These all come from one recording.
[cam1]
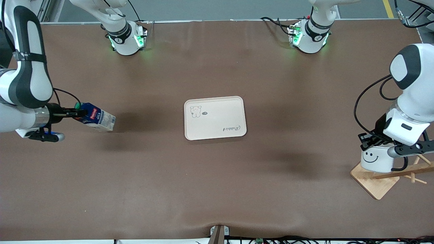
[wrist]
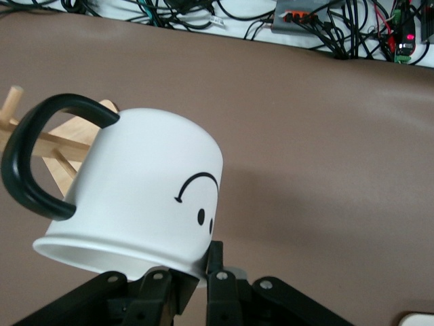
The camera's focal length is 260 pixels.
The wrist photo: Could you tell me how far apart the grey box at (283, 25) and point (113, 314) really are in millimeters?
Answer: 530 millimeters
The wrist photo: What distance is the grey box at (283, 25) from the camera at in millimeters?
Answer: 491 millimeters
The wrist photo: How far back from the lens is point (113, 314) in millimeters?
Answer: 102 millimeters
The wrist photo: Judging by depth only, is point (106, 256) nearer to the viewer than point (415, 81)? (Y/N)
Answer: Y
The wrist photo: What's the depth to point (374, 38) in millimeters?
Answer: 504 millimeters
